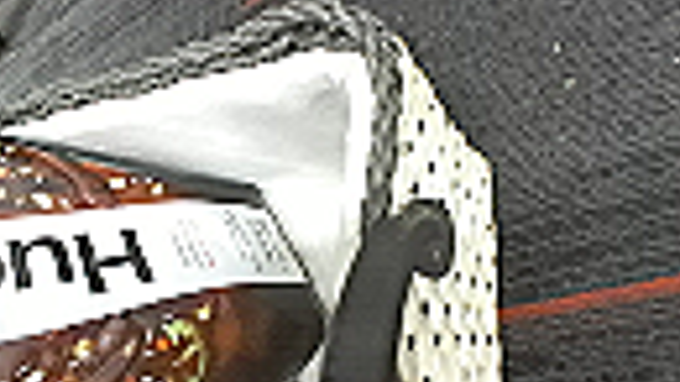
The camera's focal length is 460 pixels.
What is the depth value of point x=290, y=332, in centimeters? Around 26.5 centimeters.
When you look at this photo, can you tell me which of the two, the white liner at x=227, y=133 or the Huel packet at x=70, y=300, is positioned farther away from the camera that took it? The white liner.
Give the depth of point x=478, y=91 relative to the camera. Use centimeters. Around 31.1 centimeters.
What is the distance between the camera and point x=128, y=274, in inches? Around 8.8 inches.
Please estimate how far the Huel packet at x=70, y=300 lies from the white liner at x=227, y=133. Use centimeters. Around 11.1 centimeters.
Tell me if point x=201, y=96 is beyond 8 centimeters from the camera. Yes.
